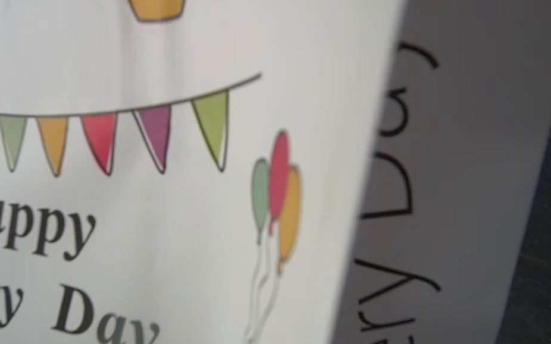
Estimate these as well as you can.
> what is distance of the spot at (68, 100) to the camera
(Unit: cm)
roughly 10 centimeters
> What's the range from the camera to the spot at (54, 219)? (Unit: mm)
roughly 111 millimeters
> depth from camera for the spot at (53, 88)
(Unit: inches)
roughly 4 inches
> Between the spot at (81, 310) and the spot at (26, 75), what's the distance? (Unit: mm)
roughly 68 millimeters
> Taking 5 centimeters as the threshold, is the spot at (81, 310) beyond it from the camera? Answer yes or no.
yes
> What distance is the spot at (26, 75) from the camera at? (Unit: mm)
roughly 107 millimeters
